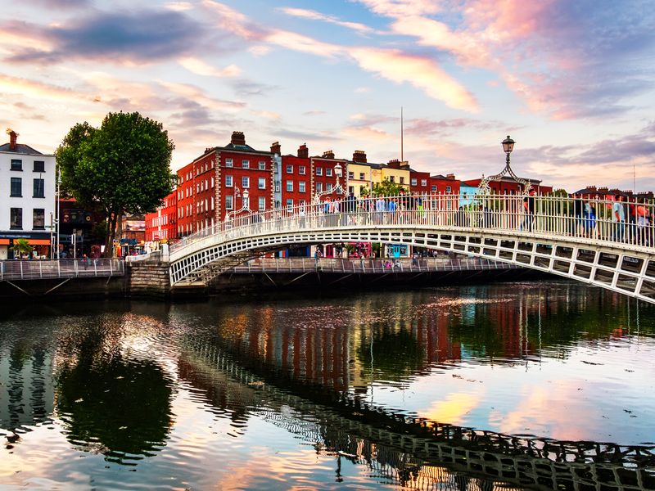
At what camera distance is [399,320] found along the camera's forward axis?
30375mm

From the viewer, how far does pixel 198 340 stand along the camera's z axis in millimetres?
24203

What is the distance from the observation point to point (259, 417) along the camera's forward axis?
543 inches

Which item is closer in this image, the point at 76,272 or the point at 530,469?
the point at 530,469

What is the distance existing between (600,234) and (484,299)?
2685cm

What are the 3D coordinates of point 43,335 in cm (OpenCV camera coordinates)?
(-1230, 392, 2442)

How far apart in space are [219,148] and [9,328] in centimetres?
3661

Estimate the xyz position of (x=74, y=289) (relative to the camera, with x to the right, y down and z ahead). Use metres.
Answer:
(-16.87, 2.93, 37.62)

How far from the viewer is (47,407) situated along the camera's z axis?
14.3m

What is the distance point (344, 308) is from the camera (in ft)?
117

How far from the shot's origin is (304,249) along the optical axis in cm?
6288

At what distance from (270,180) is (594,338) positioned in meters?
44.0

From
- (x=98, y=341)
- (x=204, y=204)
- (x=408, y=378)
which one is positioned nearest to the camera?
(x=408, y=378)

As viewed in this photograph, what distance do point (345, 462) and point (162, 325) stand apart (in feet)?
62.6

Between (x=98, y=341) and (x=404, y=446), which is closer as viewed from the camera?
(x=404, y=446)

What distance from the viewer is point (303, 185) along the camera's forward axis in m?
65.6

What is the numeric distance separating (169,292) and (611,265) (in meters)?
28.5

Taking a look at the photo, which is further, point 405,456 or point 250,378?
point 250,378

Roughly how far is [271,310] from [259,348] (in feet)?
37.4

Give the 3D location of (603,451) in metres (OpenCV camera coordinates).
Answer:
(5.64, 4.20, 11.49)

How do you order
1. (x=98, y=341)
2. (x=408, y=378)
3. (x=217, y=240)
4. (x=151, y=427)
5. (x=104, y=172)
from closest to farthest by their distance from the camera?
(x=151, y=427) → (x=408, y=378) → (x=98, y=341) → (x=217, y=240) → (x=104, y=172)

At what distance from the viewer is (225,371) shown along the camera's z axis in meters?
18.7

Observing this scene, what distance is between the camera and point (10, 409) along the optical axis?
14.2 metres
